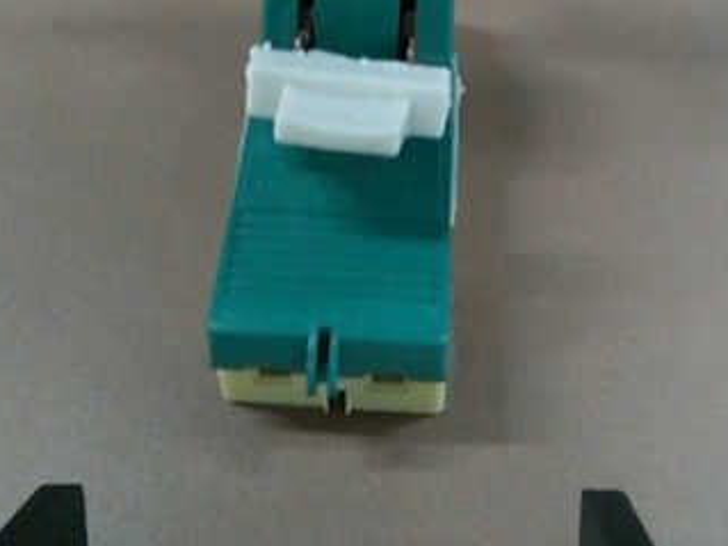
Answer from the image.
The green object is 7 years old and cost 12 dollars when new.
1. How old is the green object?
7 years old
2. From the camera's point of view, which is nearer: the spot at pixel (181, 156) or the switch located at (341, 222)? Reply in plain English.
The nearer one is the switch located at (341, 222).
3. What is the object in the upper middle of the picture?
It looks like a green electrical knife switch with a white handle and a cream base.
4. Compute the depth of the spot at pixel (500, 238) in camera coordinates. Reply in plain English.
Its depth is about 20.2 centimeters.
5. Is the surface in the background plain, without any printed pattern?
Yes, it is a plain greyish-brown surface.
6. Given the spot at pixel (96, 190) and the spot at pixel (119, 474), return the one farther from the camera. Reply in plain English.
The spot at pixel (96, 190) is farther.
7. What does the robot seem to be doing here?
It seems to be positioning its open gripper near the green switch, perhaps to operate it or pick it up.
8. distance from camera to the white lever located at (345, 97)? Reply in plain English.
Its depth is about 15.9 centimeters.
